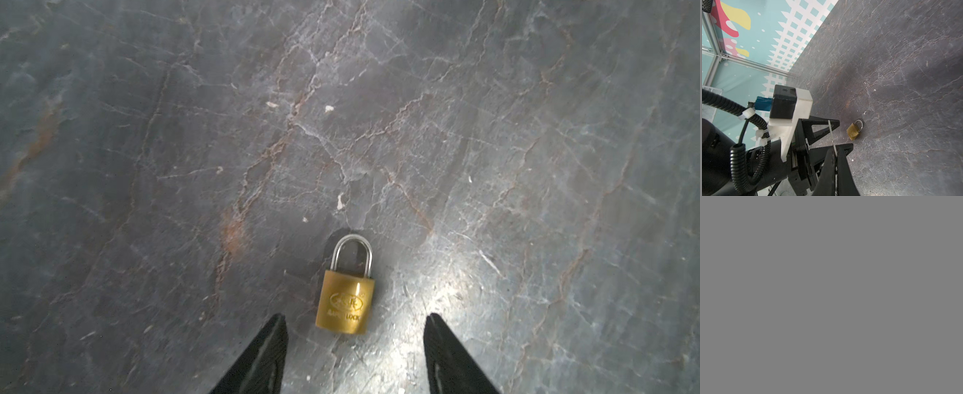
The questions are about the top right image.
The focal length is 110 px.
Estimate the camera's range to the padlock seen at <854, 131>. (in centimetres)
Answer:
22.4 cm
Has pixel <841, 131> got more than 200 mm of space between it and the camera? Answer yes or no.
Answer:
yes
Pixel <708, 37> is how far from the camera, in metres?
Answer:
0.587 m
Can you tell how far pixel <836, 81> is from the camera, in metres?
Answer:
0.319 m
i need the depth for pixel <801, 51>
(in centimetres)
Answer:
71.2 cm
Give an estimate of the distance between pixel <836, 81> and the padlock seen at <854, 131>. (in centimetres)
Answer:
14.8 cm
